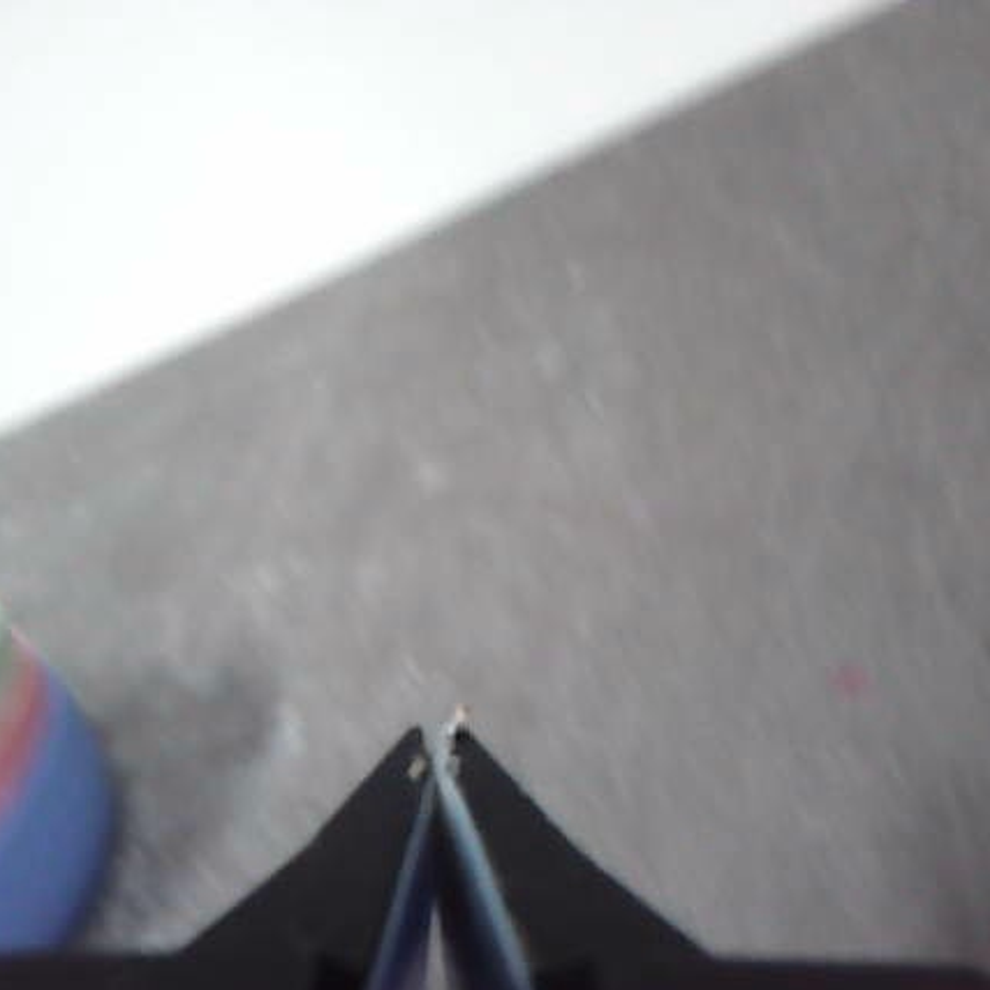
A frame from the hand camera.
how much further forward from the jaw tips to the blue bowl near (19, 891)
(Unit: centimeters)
15.3
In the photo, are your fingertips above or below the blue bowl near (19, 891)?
above
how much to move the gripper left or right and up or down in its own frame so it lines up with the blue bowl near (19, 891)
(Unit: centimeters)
left by 13.0, down by 14.6
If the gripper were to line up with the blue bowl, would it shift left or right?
left
